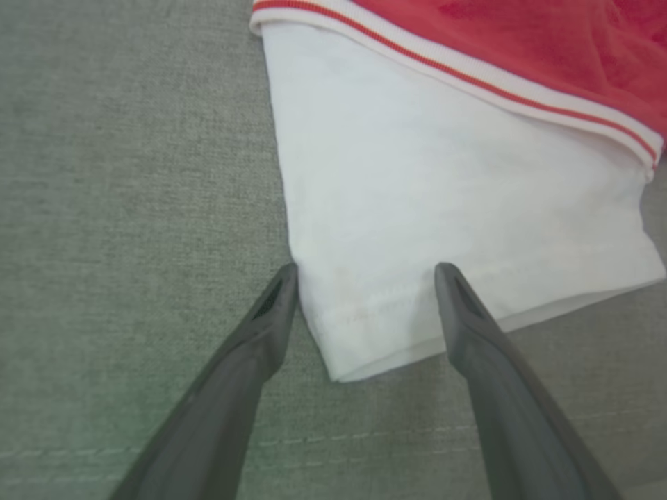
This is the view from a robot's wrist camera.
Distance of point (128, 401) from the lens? 8.9 centimeters.
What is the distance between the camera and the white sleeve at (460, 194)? 11.8 centimeters.
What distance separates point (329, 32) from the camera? 12.5 centimeters.
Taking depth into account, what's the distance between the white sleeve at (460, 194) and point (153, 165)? 10.0 centimeters.
